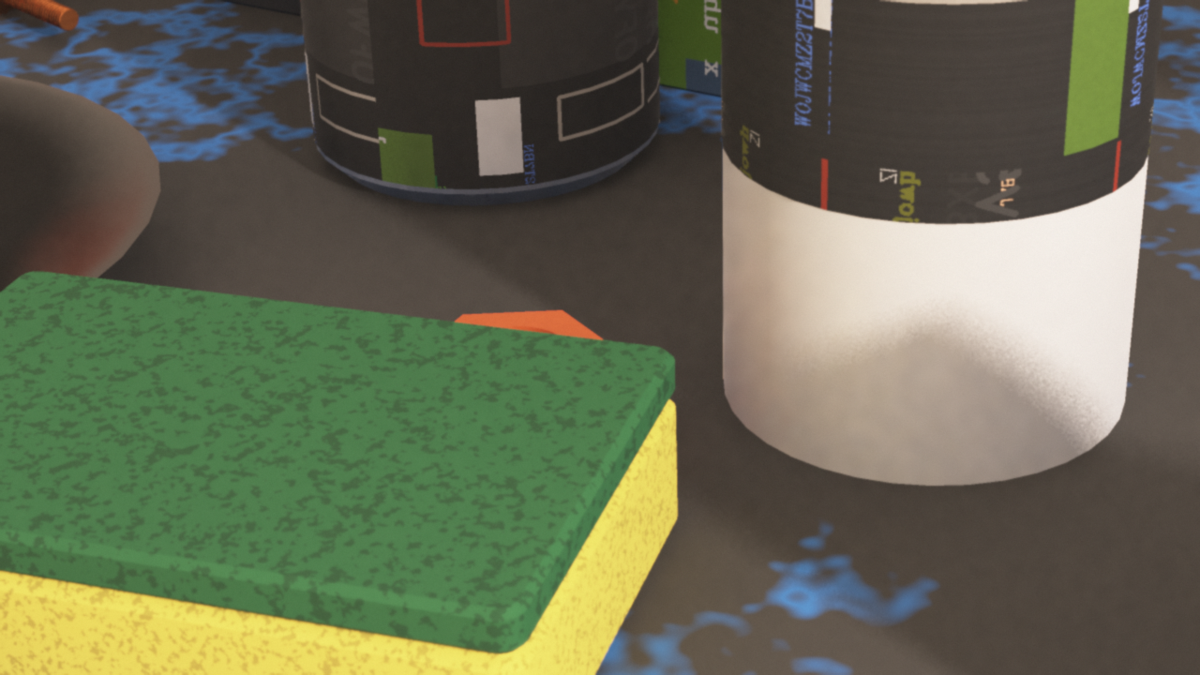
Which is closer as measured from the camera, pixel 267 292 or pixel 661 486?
pixel 661 486

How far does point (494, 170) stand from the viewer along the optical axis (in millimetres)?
381

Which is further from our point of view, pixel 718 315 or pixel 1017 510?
pixel 718 315

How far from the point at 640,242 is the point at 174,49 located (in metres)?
0.144

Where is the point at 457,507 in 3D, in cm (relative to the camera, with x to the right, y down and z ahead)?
(-1.6, 2.0, 24.8)

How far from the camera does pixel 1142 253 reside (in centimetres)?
36.3

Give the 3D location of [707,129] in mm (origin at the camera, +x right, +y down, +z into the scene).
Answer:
(21, -40, 417)

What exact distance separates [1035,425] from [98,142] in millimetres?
178

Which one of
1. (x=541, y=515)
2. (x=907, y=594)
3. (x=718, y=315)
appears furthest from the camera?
(x=718, y=315)

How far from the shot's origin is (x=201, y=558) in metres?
0.240

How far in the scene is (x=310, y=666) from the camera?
0.788ft

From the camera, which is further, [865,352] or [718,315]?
[718,315]

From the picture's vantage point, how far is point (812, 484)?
0.987 feet

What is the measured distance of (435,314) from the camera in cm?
35.1

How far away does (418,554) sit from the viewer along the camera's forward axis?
239 millimetres

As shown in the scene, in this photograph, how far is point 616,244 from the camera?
37.2 centimetres

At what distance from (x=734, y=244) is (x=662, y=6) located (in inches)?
5.28

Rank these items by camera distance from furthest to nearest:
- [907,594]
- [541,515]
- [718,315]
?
1. [718,315]
2. [907,594]
3. [541,515]

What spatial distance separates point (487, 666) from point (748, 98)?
9.5 cm

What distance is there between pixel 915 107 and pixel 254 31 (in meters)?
0.236

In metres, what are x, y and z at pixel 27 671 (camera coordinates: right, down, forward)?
(-0.068, 0.040, 0.255)

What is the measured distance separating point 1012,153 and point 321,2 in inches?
5.91

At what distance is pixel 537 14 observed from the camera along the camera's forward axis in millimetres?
370
